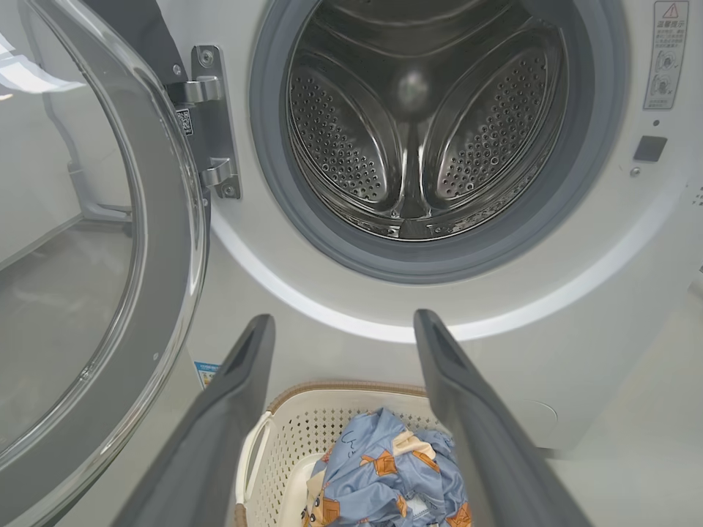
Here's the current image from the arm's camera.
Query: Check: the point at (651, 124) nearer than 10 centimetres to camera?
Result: No.
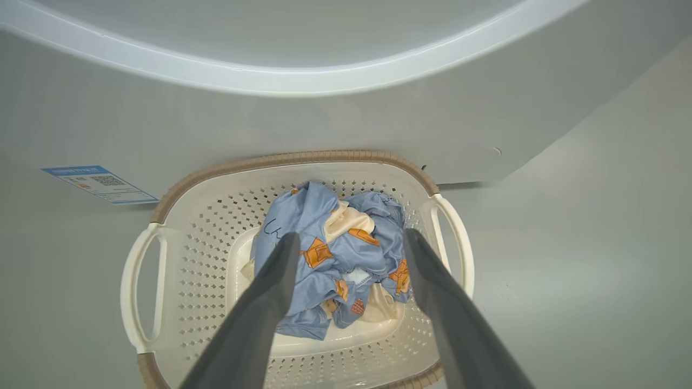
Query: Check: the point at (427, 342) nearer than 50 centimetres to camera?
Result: Yes.
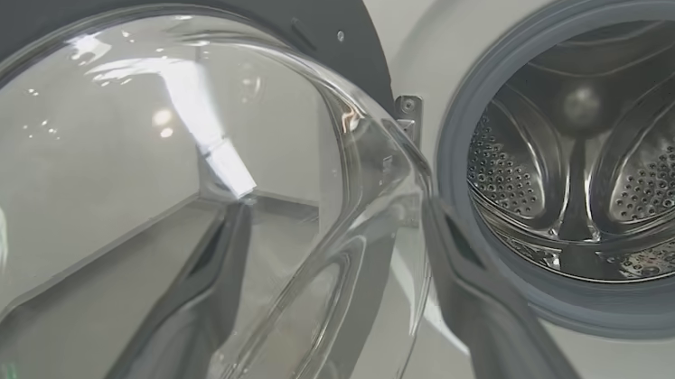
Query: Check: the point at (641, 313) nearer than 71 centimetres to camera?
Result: Yes.
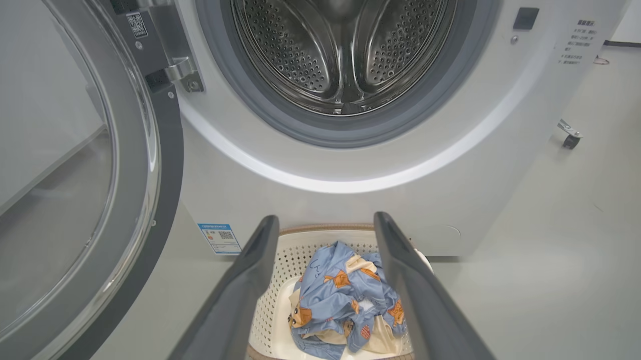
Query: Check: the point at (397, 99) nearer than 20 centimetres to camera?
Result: No.
